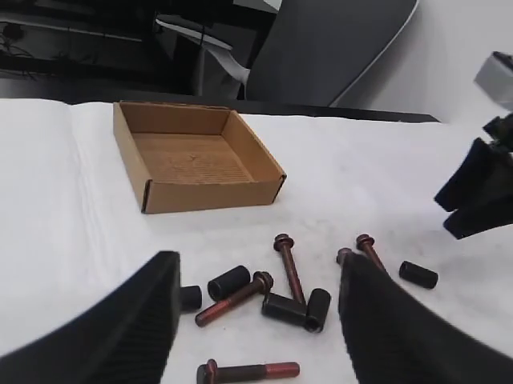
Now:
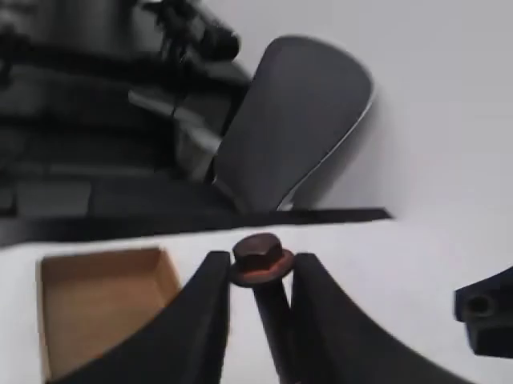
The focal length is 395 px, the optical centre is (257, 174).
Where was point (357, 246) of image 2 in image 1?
[412, 139]
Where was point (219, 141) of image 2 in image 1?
[246, 70]
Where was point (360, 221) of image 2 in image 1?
[410, 122]
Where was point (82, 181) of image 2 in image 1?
hidden
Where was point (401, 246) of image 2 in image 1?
[454, 143]
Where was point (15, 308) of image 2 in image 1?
[97, 147]
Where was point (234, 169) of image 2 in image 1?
[266, 95]
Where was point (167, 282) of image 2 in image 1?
[241, 135]
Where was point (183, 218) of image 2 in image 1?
[240, 103]
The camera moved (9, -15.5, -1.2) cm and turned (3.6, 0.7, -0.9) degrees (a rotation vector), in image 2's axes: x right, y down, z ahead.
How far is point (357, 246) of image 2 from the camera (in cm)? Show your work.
Same point in image 1: (412, 139)
Lens distortion: small
Without the rotation = (412, 139) rotated by (-3.6, -0.7, 0.9) degrees = (406, 166)
Shift in y = 166 - 246 = -80 px
Pixels from centre = 166 - 174 = -8 px
Depth = (focal length × move down - pixels from centre × move ahead) / shift = (395 × (-15.5) - (-8) × (-1.2)) / (-80) = (-6122.5 - 9.6) / (-80) = -6132.1 / (-80) = 76.7 cm
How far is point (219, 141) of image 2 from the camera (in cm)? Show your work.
Same point in image 1: (246, 70)
Lens distortion: small
Without the rotation = (246, 70) rotated by (-3.6, -0.7, 0.9) degrees = (243, 96)
Shift in y = 96 - 141 = -45 px
Pixels from centre = 96 - 174 = -78 px
Depth = (focal length × move down - pixels from centre × move ahead) / shift = (395 × (-15.5) - (-78) × (-1.2)) / (-45) = (-6122.5 - 93.6) / (-45) = -6216.1 / (-45) = 138.1 cm
